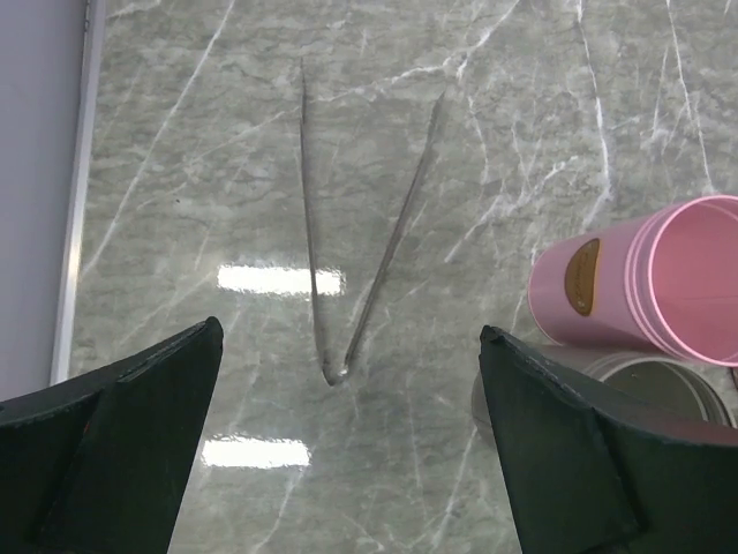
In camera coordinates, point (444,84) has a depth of 42.3 cm.
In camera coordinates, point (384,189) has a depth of 40.7 cm.
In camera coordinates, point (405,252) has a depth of 40.4 cm.
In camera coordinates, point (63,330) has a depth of 36.8 cm.
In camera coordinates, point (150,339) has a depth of 37.3 cm.
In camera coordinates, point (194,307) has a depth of 37.9 cm.
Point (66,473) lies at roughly 7.5 cm from the camera.
